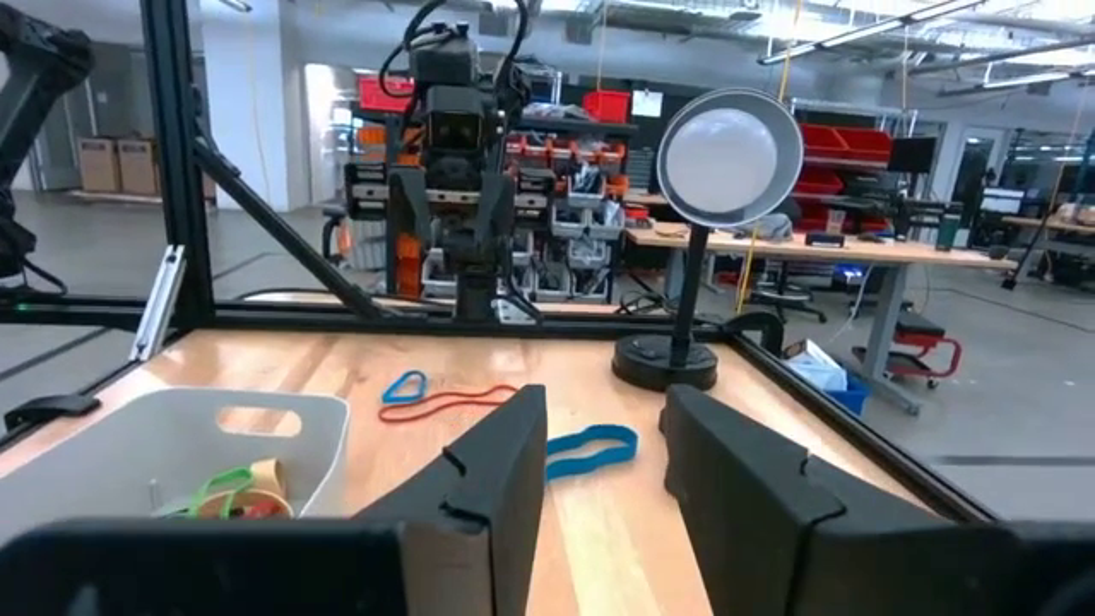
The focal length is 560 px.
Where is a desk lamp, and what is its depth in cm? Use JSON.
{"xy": [728, 165], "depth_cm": 49.0}
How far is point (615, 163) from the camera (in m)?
2.213
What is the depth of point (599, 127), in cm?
215.9
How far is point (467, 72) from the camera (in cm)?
49.7
